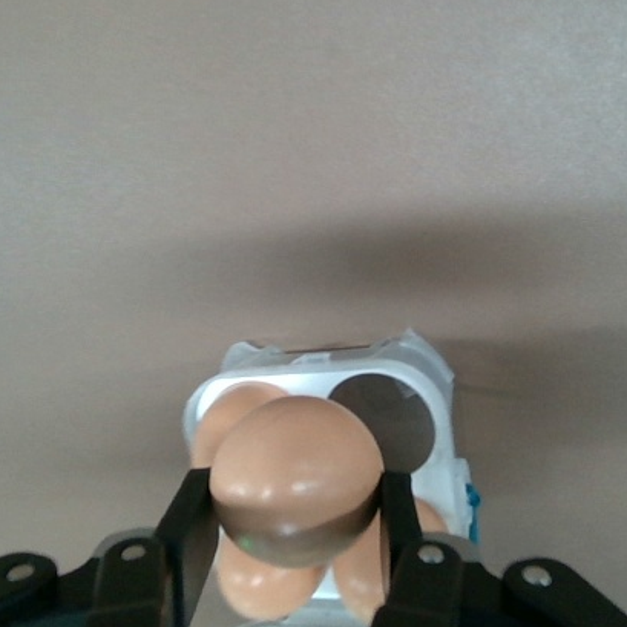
Input: Checking: how far is the egg @ (298, 466) from my camera right now in cm? Answer in JSON.
Output: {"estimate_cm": 13.8}
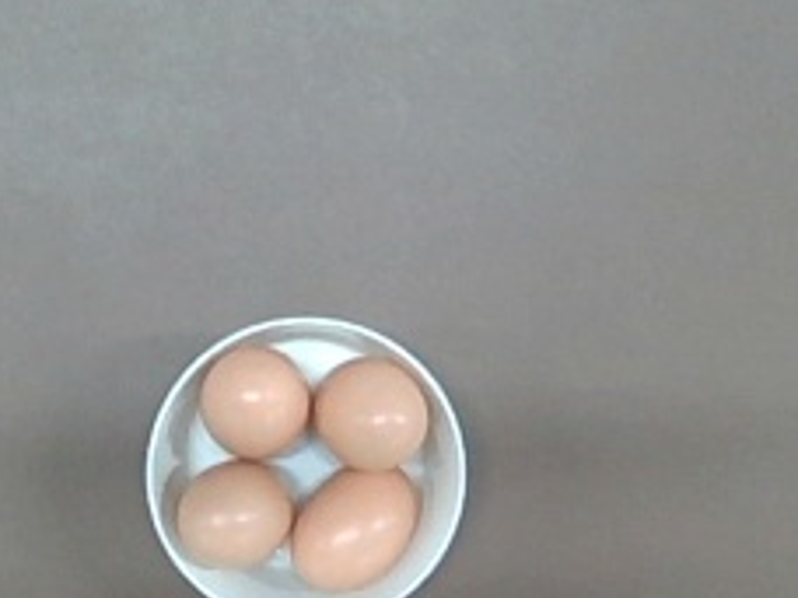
Input: Checking: how far is the bowl @ (264, 592) from my camera right now in cm? Answer in JSON.
Output: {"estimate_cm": 52.5}
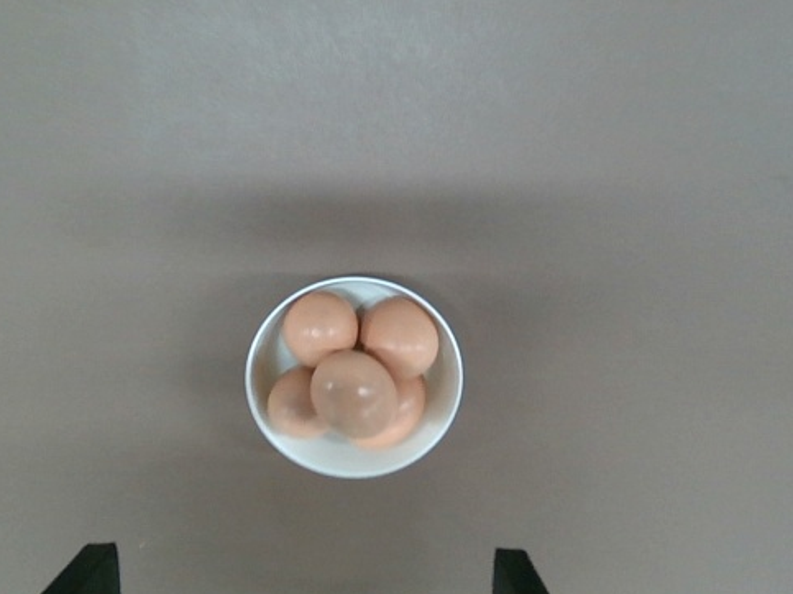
Input: Checking: how far is the top egg @ (319, 328) from my camera right now in cm? Answer in JSON.
Output: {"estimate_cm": 33.8}
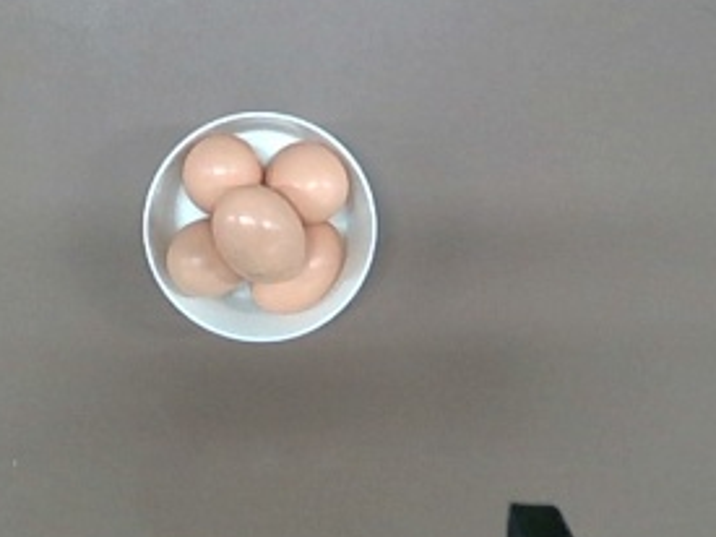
Input: Checking: how far is the top egg @ (222, 165) from my camera right now in cm? Answer in JSON.
Output: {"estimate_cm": 51.2}
